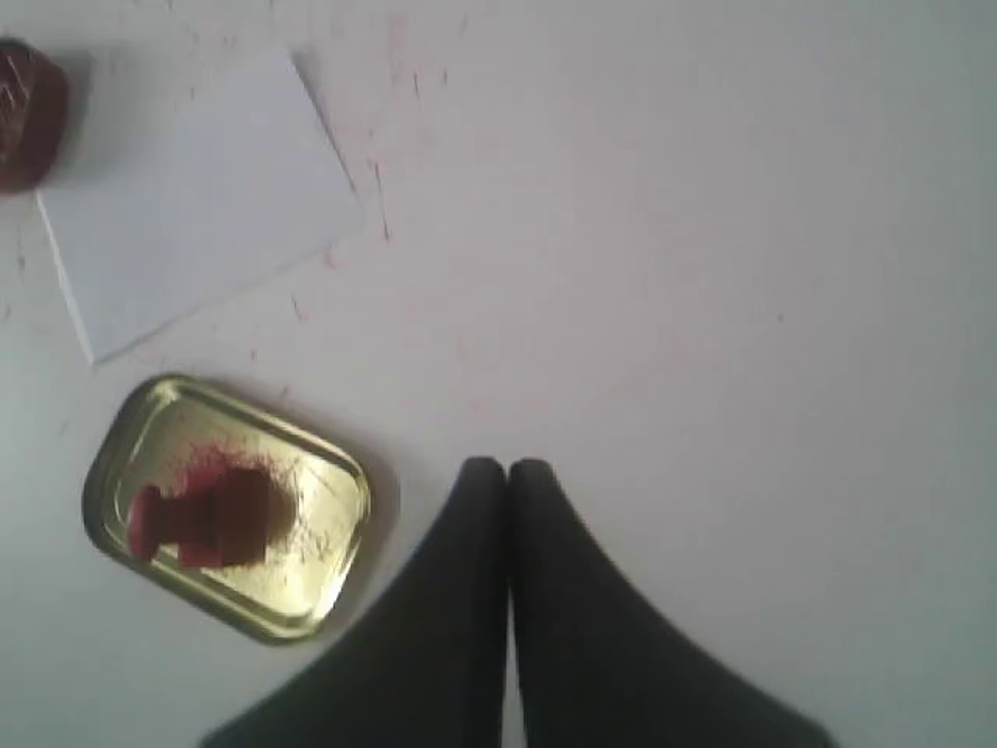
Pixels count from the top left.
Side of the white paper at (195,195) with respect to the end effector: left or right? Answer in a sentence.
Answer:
The lateral correction needed for the white paper at (195,195) is to the left.
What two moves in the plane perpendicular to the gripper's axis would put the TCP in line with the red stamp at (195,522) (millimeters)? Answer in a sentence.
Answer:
The in-plane displacement from the gripper axis to the red stamp at (195,522) amounts to 115 mm left and 94 mm down.
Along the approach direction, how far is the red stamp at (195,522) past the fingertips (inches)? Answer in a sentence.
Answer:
Only counting the approach direction, the red stamp at (195,522) is forward of the fingertip plane by 6 in.
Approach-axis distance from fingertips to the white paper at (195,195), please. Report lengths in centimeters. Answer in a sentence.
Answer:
Depth-wise, along the approach, the white paper at (195,195) lies in front of the fingers by 27 cm.
